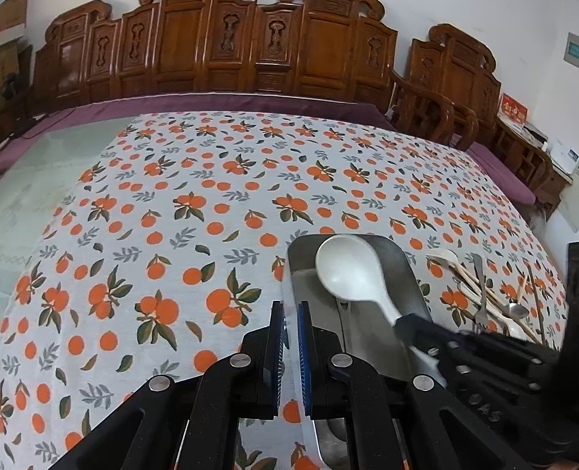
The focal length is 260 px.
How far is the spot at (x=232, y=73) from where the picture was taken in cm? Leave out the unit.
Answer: 105.5
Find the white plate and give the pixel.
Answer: not in frame
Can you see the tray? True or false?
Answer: true
